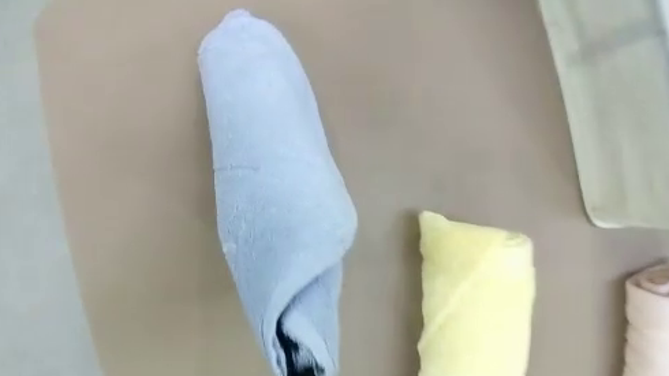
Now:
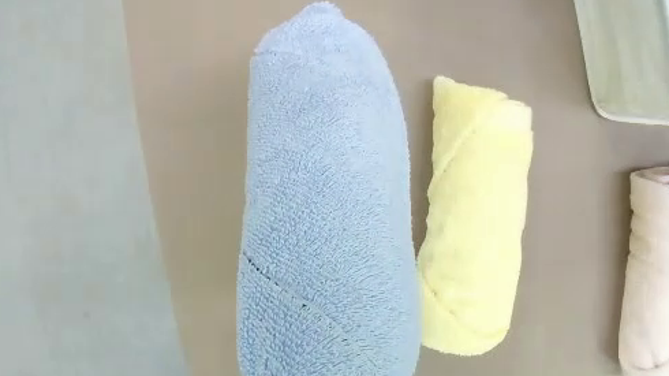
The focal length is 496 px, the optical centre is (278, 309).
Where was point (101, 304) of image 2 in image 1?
out of view
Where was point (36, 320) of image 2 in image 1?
out of view
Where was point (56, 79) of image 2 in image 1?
out of view
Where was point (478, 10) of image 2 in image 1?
[462, 121]
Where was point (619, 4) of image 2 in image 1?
[624, 109]
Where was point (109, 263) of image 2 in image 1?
[57, 371]
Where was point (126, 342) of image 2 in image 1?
out of view
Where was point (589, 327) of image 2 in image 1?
out of view
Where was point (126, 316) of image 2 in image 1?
out of view
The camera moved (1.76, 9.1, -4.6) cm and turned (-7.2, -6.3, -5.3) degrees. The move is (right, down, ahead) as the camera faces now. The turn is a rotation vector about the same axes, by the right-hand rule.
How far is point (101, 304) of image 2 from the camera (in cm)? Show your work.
Match in image 1: out of view, so can't triangulate
Depth by eye: about 146.6 cm
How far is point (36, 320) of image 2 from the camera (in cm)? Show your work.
Match in image 1: out of view, so can't triangulate
Depth by eye: about 152.1 cm
